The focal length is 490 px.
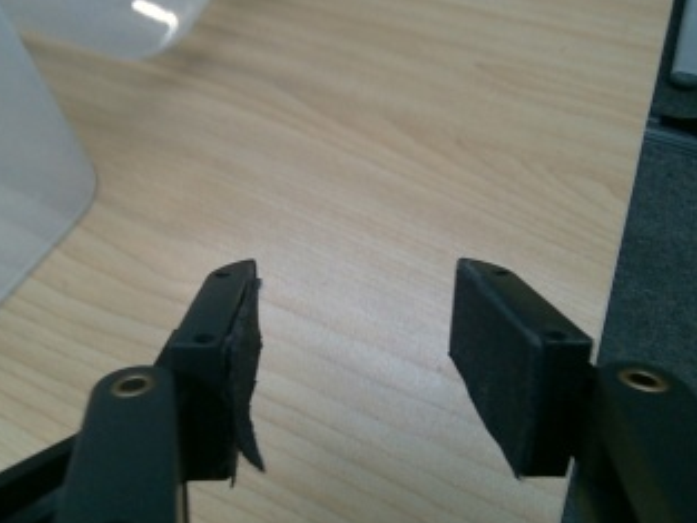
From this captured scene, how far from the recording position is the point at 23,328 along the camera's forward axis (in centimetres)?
16.5

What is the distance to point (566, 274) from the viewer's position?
17.7 centimetres

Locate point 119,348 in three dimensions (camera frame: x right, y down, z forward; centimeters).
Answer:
(-7.9, 3.0, 16.1)

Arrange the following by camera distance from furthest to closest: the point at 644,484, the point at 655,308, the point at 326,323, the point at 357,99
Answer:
the point at 655,308, the point at 357,99, the point at 326,323, the point at 644,484

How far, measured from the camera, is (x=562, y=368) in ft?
0.23

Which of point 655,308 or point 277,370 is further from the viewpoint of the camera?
point 655,308

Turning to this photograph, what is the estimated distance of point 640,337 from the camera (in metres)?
0.91

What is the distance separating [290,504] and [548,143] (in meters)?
0.17

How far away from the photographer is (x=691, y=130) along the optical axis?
1152 millimetres

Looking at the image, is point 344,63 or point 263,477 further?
point 344,63

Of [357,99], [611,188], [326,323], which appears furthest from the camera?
[357,99]

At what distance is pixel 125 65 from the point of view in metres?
0.25

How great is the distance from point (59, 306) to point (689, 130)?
1.36 metres

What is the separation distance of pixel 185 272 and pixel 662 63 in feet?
4.78

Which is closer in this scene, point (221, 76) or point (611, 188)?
point (611, 188)

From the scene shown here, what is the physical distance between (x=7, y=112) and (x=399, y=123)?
15.9 cm

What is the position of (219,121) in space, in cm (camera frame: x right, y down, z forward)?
(-6.0, -6.6, 22.2)

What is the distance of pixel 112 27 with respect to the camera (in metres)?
0.26

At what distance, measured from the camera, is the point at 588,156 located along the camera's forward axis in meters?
0.21

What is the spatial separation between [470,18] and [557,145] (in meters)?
0.10

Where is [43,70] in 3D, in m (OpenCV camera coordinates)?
(-0.162, -0.102, 0.245)

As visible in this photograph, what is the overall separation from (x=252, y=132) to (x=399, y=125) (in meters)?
0.07

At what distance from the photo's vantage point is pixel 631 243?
1.01 meters
